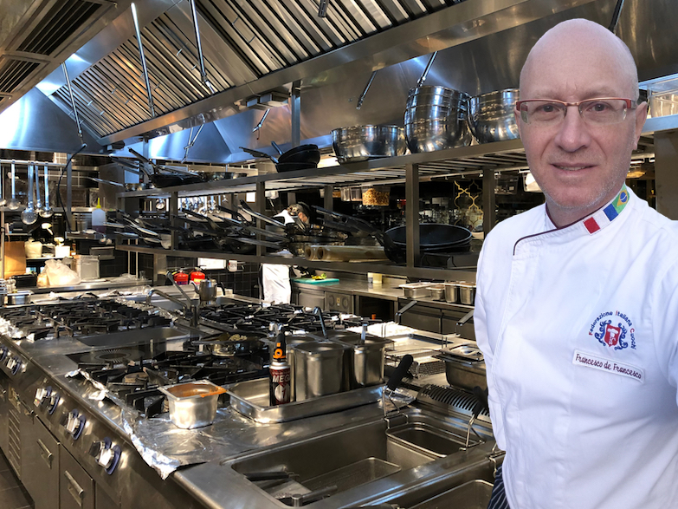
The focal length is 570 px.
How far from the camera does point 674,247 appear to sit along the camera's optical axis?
3.15 feet

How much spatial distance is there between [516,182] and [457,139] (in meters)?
4.35

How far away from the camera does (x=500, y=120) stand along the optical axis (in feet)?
5.64

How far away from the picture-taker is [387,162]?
2.08m

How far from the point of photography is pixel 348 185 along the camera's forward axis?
10.6 ft

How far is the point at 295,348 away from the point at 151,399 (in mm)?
586

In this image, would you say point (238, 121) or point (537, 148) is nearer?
point (537, 148)

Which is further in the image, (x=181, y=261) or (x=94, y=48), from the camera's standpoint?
(x=181, y=261)

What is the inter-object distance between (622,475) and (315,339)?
66.7 inches

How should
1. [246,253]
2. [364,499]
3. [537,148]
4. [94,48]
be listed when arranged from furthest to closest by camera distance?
[94,48]
[246,253]
[364,499]
[537,148]

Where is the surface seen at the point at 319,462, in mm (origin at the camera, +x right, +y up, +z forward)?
(-68, -704, 1947)

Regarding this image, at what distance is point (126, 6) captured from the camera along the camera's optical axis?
212 centimetres

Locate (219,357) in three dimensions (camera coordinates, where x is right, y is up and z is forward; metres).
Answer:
(-0.60, -0.52, 2.88)

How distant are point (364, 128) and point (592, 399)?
1397 mm

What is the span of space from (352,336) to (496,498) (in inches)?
59.6

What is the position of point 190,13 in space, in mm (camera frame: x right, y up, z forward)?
(-813, 1321, 3146)

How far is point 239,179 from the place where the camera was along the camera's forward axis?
2977mm

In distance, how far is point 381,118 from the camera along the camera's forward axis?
352 cm

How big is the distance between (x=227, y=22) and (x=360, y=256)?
151 cm

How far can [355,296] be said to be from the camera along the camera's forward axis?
256 inches

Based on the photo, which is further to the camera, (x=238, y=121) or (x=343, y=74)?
(x=238, y=121)

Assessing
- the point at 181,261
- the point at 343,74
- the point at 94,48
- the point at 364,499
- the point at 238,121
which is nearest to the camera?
the point at 364,499

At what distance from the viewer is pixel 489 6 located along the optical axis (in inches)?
61.4
